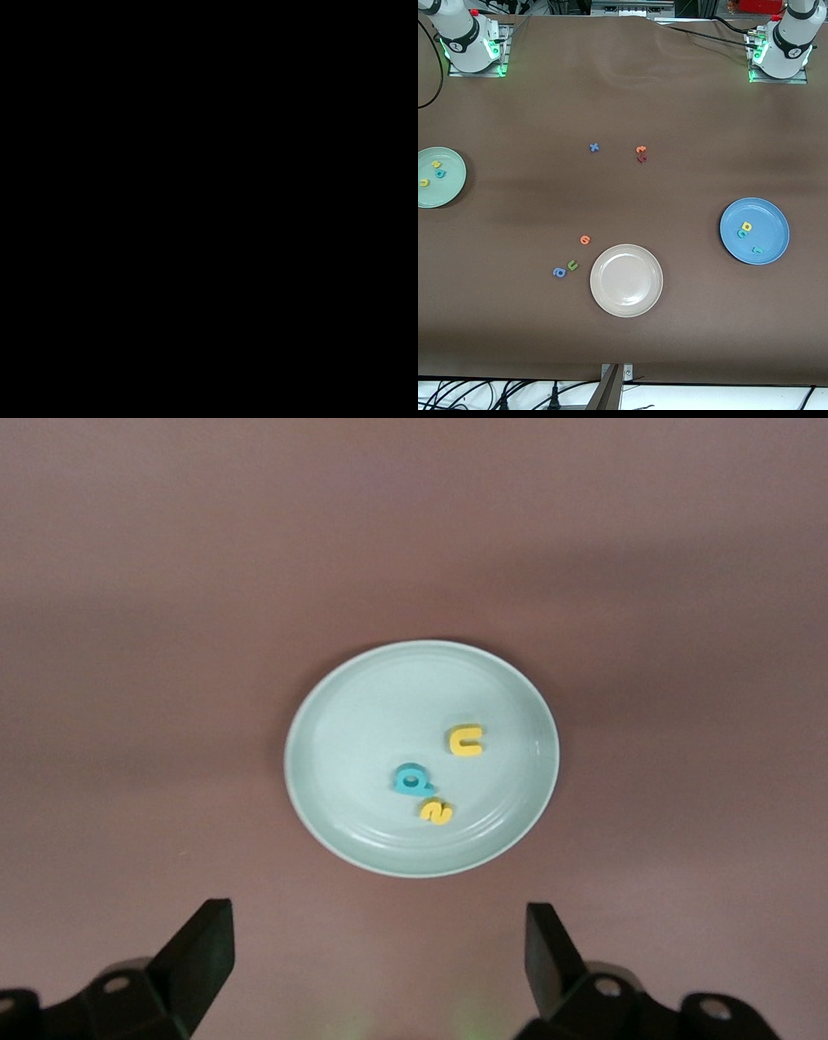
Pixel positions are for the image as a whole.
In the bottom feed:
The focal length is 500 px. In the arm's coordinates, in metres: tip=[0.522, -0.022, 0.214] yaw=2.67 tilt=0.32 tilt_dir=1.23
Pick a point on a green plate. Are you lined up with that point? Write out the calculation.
Green plate: at (349, 742)
Going straight down, the gripper lands at: (384, 689)
Error right in the image ≈ -0.027 m
Error up in the image ≈ -0.041 m
Image right, in the arm's axes = (cos(yaw), sin(yaw)) = (cos(2.67), sin(2.67)) = (-0.891, 0.454)
Image up, in the arm's axes = (-sin(yaw), cos(yaw)) = (-0.454, -0.891)
Move = error right × image right + error up × image up = -0.027 × (-0.891, 0.454) + (-0.041) × (-0.454, -0.891) = (0.043, 0.024) m
Goal = tip + move = (0.522, -0.022) + (0.043, 0.024) = (0.565, 0.002) m
Length of the move = √(0.043² + 0.024²) = 0.049 m
Lined up (within 0.02 m)? 0.049 ≥ 0.02, so no
